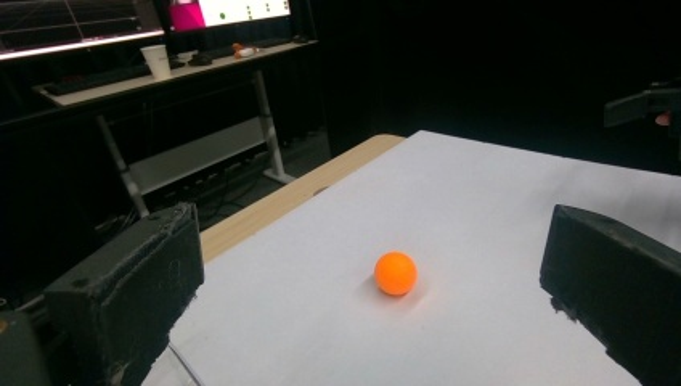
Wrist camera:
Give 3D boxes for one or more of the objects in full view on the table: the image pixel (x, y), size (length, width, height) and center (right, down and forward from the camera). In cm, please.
- orange ball: [395, 274], [3.7, 3.0, 3.9], [5.2, 8.2, 33.0] cm

